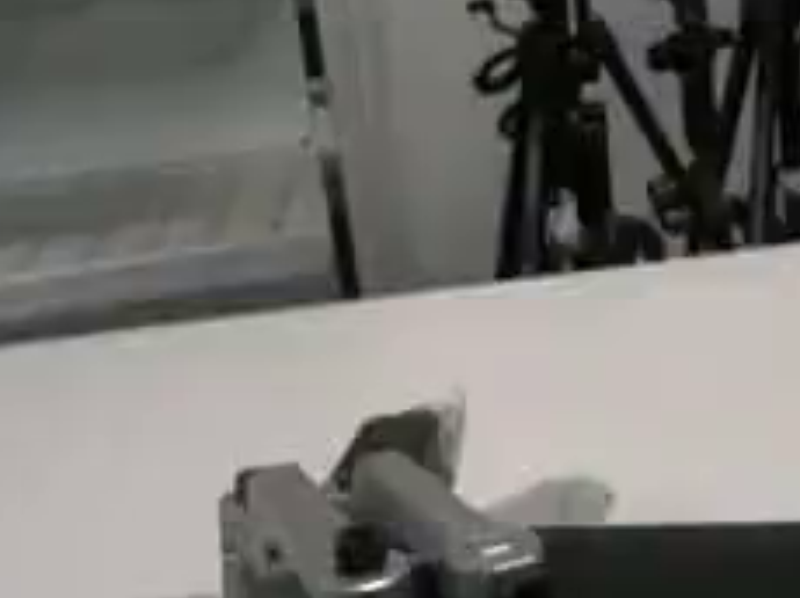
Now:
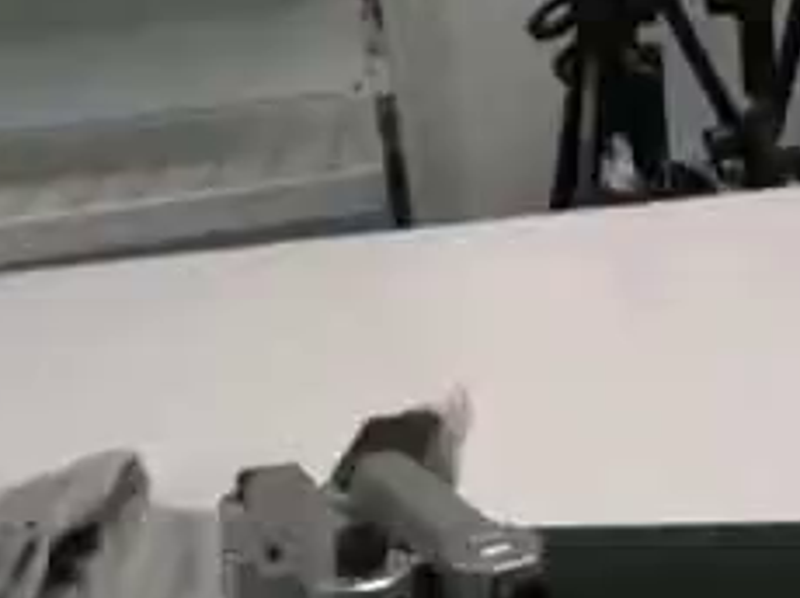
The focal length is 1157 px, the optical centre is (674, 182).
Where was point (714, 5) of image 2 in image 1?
[656, 60]
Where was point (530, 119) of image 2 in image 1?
[475, 177]
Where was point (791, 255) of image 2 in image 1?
[732, 320]
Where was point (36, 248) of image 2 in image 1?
out of view
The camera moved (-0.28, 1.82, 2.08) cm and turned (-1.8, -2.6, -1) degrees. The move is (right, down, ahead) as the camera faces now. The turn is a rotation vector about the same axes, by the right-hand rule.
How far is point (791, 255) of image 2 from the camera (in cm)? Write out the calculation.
Same point in image 1: (732, 320)
Lens distortion: small
Without the rotation = (732, 320) rotated by (1.8, 2.6, 1) degrees = (782, 285)
Disparity in y = 285 - 255 = 30 px
Pixels from centre = 285 - 182 = 103 px
Depth = (focal length * move down - pixels from centre * move ahead) / disparity = (1157 * 1.82 - 103 * 2.08) / 30 = (2105.74 - 214.24) / 30 = 1891.5 / 30 = 63.0 cm
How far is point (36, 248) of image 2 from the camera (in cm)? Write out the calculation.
Same point in image 1: out of view, so can't triangulate
Depth: about 104.2 cm
